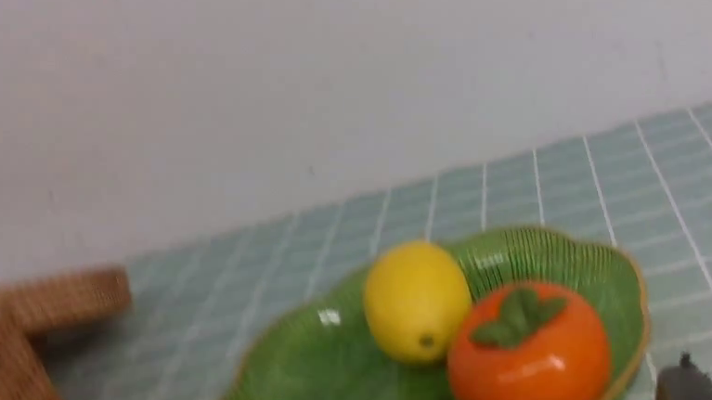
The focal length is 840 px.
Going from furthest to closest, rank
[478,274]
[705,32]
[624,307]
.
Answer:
[705,32] > [478,274] > [624,307]

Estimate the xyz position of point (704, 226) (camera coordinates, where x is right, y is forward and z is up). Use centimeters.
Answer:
(23.2, 54.3, -1.8)

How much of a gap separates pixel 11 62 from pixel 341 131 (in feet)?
0.980

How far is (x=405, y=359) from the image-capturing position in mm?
495

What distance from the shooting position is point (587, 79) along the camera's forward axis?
2.437 ft

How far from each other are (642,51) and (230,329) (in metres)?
0.423

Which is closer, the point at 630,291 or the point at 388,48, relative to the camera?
the point at 630,291

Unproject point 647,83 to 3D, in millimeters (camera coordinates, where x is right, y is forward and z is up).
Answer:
(261, 737, 105)

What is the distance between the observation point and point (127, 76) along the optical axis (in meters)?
0.796

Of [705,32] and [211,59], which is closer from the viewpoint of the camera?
[705,32]

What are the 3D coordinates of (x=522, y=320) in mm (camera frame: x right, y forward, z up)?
(81, 405, -59)

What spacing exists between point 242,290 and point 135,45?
24.3 cm

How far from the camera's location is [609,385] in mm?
391

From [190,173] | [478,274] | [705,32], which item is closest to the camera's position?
[478,274]

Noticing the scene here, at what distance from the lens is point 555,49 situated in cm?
73.5

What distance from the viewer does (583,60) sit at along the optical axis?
2.413 ft

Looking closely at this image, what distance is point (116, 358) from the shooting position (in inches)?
27.21

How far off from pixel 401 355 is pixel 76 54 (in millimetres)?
460

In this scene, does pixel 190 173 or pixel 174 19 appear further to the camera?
pixel 190 173

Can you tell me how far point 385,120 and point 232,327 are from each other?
0.242m

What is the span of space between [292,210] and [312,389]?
330 millimetres

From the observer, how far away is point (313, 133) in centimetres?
79.8

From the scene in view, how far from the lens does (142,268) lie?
0.868 m
